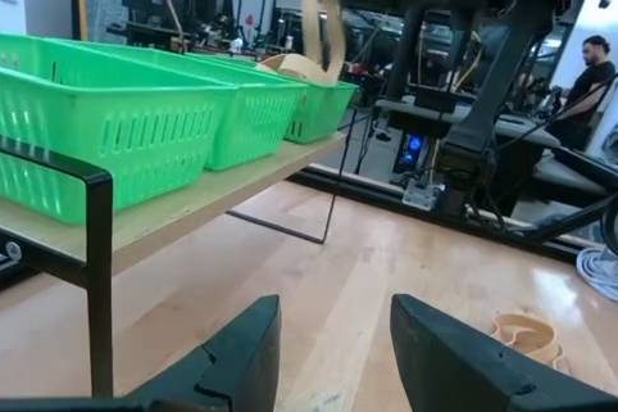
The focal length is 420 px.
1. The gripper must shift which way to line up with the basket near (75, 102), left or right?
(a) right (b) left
(b) left
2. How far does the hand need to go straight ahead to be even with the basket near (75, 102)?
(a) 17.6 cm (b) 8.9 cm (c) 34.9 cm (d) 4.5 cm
(d) 4.5 cm
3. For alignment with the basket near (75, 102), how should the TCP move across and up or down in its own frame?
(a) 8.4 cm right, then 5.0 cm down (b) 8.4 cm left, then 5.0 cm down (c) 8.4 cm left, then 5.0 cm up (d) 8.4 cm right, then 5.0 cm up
(c) 8.4 cm left, then 5.0 cm up
